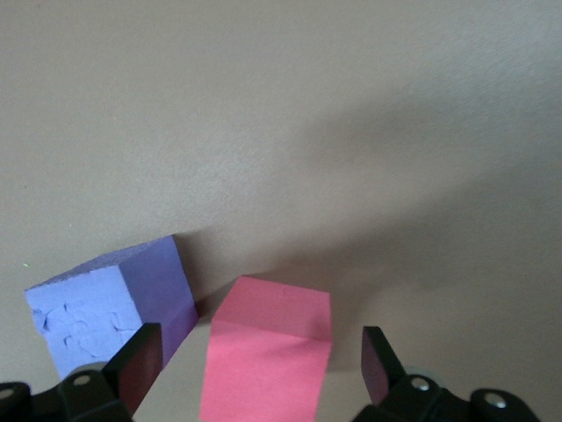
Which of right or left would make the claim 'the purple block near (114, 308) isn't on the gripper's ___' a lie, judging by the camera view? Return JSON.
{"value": "left"}
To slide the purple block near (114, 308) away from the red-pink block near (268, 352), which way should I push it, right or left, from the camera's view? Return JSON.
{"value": "left"}
